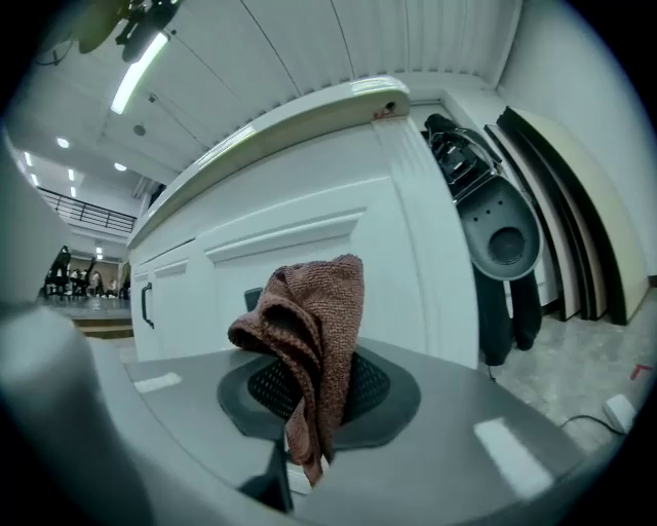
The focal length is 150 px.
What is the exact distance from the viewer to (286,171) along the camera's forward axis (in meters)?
0.18

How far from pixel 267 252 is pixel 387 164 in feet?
0.53

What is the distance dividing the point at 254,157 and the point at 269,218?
0.383 ft

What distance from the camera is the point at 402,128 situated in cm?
14.0

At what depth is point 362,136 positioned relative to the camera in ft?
0.51

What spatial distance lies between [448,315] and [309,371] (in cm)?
11.8

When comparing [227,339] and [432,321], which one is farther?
[227,339]

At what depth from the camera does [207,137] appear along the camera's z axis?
168.9cm

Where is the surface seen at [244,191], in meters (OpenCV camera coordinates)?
(-0.119, -0.094, 0.195)

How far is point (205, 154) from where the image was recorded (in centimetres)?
19.6

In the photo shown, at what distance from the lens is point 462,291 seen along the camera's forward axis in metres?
0.11

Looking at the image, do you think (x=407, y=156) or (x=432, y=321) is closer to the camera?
(x=432, y=321)

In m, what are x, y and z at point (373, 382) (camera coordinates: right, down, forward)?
(0.022, 0.061, 0.062)

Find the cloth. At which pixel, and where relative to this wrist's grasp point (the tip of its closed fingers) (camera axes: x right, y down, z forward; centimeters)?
(309, 330), offset (-0.3, -1.4, -3.0)

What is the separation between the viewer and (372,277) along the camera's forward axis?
13.1cm

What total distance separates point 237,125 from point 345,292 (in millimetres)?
2868

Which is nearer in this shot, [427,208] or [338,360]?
[338,360]

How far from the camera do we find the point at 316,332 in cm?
7.8
